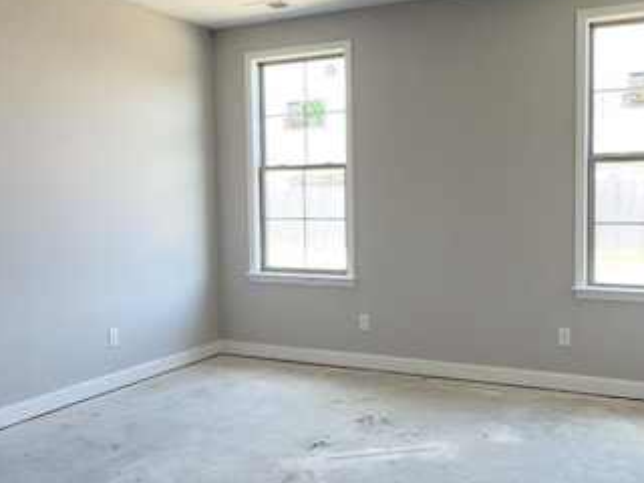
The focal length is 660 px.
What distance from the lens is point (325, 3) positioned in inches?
187

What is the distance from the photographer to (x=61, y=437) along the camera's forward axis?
12.5 ft

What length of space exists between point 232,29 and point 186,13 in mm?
484

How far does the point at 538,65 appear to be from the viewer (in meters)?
4.22

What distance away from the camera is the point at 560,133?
13.7ft

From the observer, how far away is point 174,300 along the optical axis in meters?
5.24

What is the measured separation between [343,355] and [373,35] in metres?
2.42

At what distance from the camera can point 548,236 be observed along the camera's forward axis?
14.0 feet

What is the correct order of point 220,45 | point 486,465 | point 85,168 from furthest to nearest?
point 220,45, point 85,168, point 486,465

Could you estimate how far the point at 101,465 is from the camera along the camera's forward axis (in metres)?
3.38

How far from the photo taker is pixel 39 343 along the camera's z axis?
4227 millimetres

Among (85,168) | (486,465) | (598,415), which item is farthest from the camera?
(85,168)

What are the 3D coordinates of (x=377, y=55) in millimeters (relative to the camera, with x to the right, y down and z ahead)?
(417, -1369, 4816)

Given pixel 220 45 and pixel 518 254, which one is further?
pixel 220 45

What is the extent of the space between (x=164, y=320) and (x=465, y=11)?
3161mm

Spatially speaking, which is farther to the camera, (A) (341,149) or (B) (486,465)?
(A) (341,149)

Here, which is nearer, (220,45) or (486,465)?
(486,465)

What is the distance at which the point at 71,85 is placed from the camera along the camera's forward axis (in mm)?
4367

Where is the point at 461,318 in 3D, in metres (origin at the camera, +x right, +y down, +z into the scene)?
(1.00, 0.55, 4.63)

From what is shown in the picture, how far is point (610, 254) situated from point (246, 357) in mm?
2966

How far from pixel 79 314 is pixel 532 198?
3076 mm

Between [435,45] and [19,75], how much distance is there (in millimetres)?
2659

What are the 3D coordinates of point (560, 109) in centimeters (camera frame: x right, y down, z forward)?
(156, -86, 417)
